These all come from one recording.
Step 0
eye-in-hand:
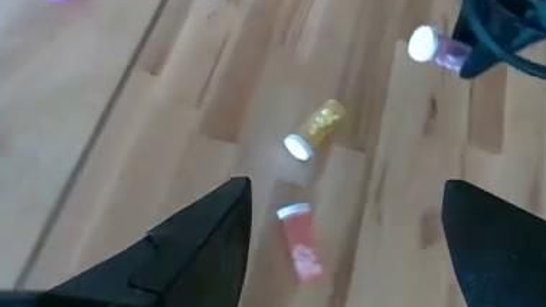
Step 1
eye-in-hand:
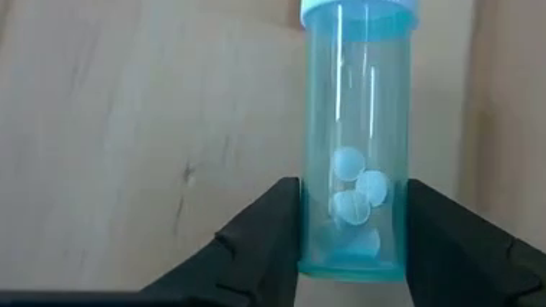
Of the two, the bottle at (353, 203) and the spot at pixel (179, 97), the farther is the spot at pixel (179, 97).
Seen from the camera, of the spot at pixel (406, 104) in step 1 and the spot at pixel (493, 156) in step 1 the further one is the spot at pixel (493, 156) in step 1.
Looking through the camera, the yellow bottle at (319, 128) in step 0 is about 45 centimeters away.
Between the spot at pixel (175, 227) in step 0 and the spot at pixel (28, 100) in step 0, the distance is 24 centimeters.
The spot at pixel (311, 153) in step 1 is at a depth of 10 centimeters.
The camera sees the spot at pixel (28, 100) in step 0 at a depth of 28 centimeters.
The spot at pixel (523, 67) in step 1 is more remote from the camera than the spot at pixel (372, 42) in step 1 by 4 centimeters.
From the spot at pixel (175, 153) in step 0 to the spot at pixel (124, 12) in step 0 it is 16 centimeters.
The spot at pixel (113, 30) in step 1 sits 12 centimeters from the camera.
